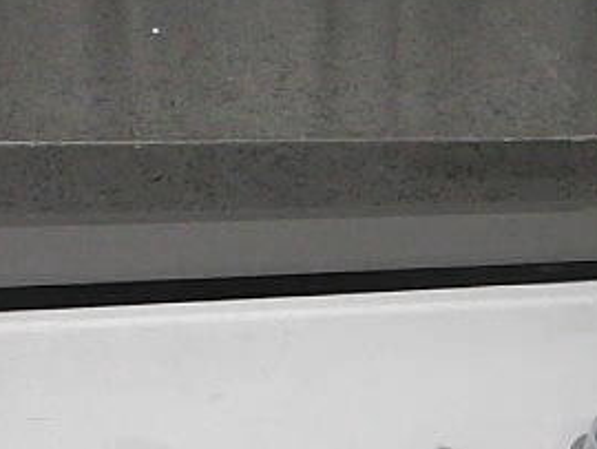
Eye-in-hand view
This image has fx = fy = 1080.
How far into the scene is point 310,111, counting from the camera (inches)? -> ~23.0 in
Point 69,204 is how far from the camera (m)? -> ~0.555 m
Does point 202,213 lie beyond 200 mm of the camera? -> Yes
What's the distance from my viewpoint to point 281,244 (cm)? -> ~59.8 cm
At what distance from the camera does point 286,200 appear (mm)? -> ~569 mm
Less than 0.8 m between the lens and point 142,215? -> Yes
